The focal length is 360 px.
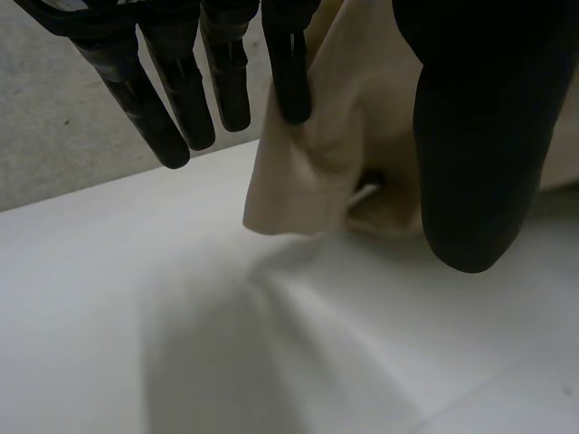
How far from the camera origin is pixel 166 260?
37.3 centimetres

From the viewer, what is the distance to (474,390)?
23.7 centimetres

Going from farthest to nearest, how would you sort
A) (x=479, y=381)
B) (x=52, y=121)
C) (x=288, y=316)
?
(x=52, y=121), (x=288, y=316), (x=479, y=381)

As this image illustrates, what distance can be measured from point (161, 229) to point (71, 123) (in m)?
0.245

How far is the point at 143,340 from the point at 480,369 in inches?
10.18

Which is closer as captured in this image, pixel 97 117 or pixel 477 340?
pixel 477 340

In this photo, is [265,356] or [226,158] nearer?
[265,356]

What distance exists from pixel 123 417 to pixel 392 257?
259 mm

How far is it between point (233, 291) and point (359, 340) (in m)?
0.122

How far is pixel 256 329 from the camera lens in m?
0.291

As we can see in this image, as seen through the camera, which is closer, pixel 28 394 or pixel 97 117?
pixel 28 394

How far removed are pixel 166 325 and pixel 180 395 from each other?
0.069 m

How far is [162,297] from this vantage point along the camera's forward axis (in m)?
0.329

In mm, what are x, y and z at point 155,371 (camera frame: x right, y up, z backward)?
(-102, -114, -266)

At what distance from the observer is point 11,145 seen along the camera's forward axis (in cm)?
49.6

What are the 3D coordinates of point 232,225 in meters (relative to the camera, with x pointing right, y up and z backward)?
(-0.067, -0.006, -0.414)

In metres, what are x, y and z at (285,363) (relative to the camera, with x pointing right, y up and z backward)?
(-0.004, -0.107, -0.264)

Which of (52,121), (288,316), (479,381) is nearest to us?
(479,381)

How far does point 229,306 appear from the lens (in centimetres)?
31.5

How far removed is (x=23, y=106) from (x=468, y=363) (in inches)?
23.84

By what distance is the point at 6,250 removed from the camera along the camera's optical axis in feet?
1.358

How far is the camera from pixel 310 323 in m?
0.293

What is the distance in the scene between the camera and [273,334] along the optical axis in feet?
0.940
